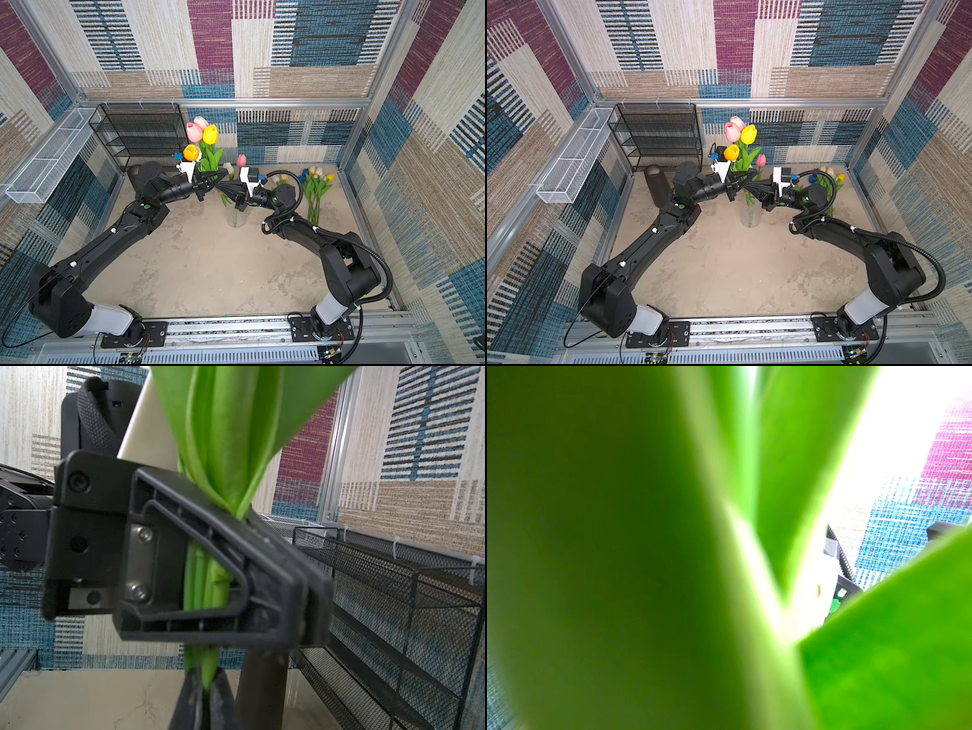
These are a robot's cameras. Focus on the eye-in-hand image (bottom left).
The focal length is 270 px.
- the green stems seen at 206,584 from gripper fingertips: 1.5 inches
